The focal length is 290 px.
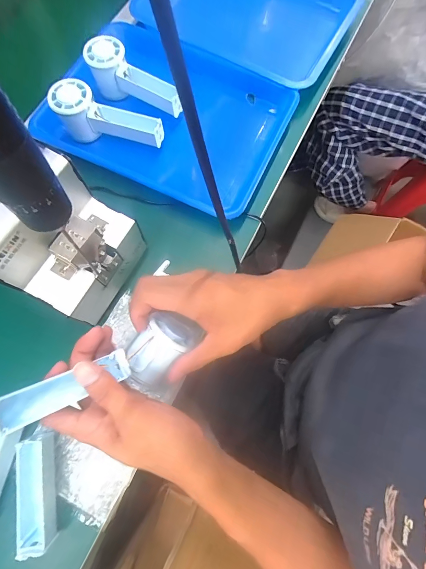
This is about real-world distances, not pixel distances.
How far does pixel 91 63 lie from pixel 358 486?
576 mm

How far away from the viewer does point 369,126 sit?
789mm

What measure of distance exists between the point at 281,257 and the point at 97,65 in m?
0.901

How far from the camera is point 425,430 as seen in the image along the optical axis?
0.686ft

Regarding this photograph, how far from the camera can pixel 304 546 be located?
0.264 meters

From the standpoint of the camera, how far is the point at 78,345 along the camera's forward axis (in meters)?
0.265

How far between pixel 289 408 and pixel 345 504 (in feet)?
0.679

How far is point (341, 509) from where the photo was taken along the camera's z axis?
0.826 feet

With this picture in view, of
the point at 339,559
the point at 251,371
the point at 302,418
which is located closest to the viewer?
the point at 339,559

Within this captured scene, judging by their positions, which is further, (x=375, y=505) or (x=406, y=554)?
(x=375, y=505)

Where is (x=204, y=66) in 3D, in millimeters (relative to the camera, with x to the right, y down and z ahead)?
(-13, -345, 462)

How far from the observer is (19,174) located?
0.511 ft

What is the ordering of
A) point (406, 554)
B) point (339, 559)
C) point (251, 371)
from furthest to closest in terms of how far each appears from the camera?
point (251, 371) > point (339, 559) > point (406, 554)

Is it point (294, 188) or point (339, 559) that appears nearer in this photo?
point (339, 559)

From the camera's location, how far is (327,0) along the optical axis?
517 millimetres

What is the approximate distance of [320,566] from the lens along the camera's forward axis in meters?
0.260

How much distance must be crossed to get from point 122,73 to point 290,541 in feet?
1.918

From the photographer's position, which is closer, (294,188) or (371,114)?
(371,114)

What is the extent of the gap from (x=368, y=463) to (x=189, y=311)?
0.192 m

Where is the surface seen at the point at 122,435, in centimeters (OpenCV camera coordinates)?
(-6.9, 11.6, 22.4)

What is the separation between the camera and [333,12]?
52.0 centimetres

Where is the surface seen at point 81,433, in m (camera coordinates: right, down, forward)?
(-0.105, 0.118, 0.233)

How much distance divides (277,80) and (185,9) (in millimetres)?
317
